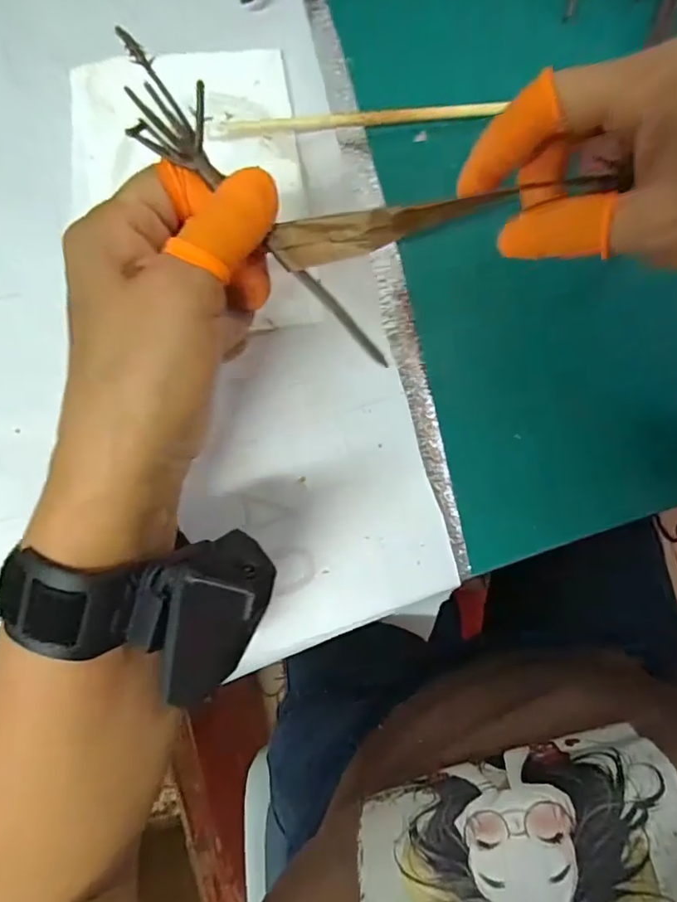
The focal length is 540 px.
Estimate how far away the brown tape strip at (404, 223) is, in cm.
19.4
